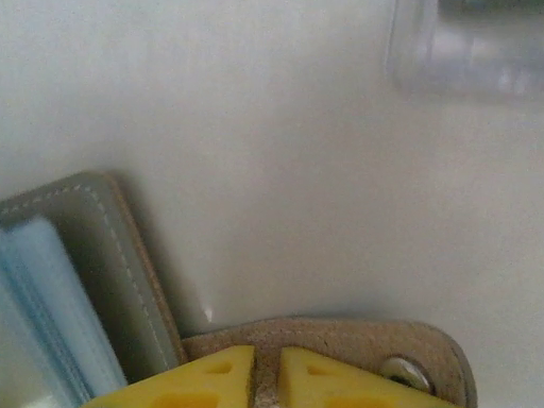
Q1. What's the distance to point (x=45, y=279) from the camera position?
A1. Approx. 0.077 metres.

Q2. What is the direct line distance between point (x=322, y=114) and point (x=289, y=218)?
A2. Approx. 0.021 metres.

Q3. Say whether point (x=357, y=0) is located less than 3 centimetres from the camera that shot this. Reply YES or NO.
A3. NO.

